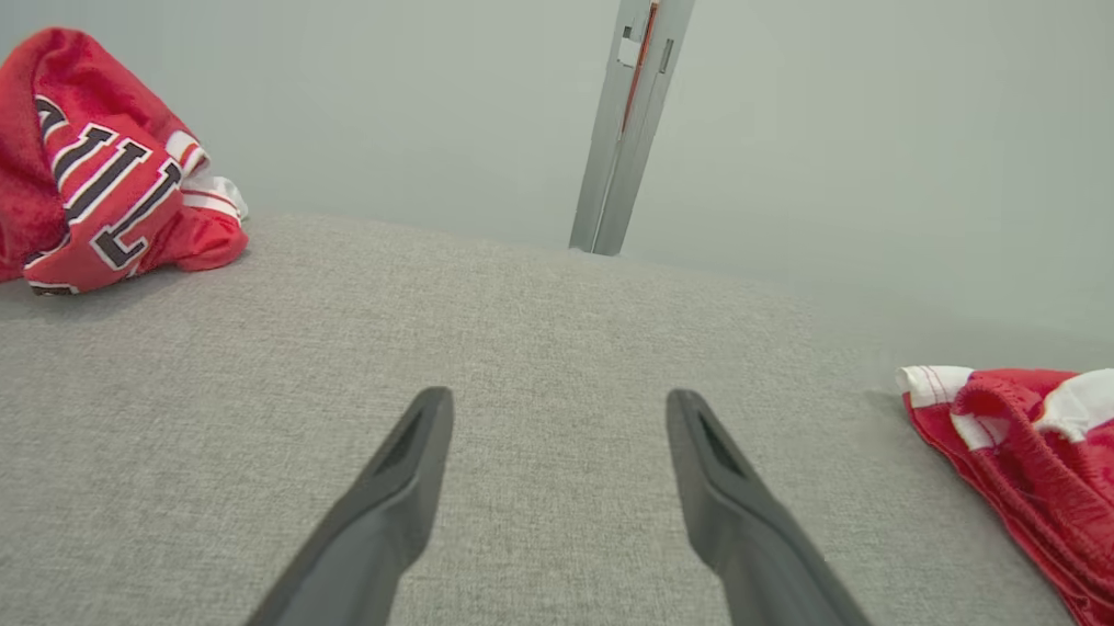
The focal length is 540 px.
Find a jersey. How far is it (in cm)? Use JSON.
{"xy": [63, 164], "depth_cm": 22.4}
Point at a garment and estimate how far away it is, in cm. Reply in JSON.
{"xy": [1081, 494], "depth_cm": 20.7}
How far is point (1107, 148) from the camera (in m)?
0.671
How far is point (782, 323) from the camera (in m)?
0.356
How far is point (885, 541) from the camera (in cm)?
21.4
